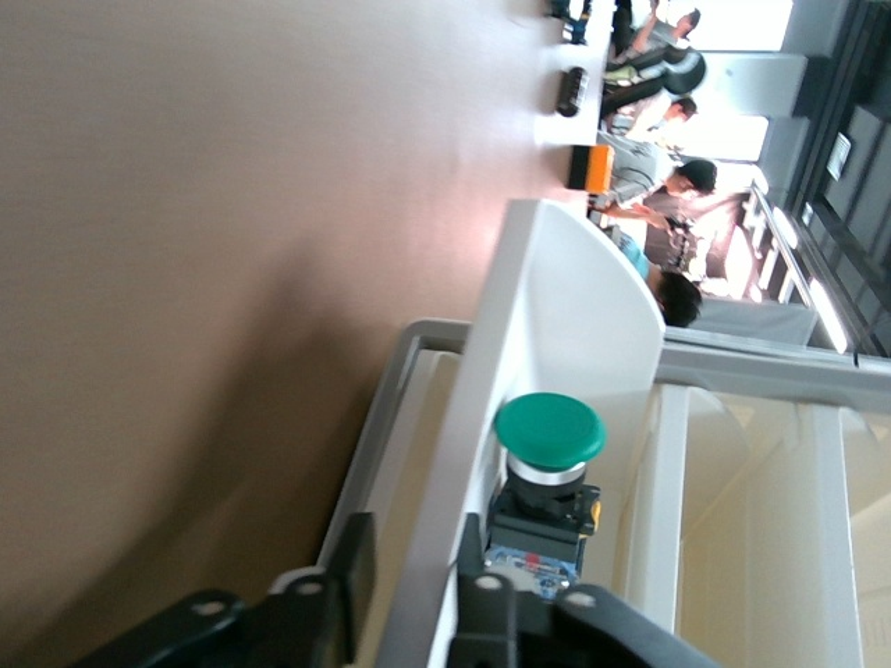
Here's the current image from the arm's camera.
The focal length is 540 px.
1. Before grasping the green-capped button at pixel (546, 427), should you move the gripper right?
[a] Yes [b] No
a
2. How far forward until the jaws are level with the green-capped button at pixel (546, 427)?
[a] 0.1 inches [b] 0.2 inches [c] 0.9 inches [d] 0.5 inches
c
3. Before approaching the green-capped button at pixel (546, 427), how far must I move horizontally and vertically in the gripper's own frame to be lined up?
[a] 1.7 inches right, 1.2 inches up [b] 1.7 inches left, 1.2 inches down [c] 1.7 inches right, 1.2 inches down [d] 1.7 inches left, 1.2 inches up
a
